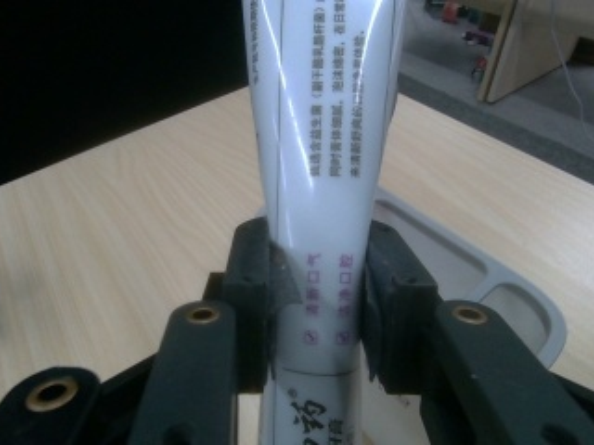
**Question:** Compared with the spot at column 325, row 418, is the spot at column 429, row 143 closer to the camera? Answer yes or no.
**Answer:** No

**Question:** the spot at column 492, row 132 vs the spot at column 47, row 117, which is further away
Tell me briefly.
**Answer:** The farther one is the spot at column 492, row 132.

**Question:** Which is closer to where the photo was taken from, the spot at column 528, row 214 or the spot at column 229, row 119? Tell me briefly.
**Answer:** The spot at column 528, row 214 is closer to the camera.

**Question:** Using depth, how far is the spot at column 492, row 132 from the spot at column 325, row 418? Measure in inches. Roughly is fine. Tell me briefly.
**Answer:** Around 65 inches.

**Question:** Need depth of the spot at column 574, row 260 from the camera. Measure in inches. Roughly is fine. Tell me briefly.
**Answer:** I'd estimate 13 inches.

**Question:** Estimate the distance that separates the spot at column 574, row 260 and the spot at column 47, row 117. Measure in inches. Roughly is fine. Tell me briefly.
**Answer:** They're about 24 inches apart.

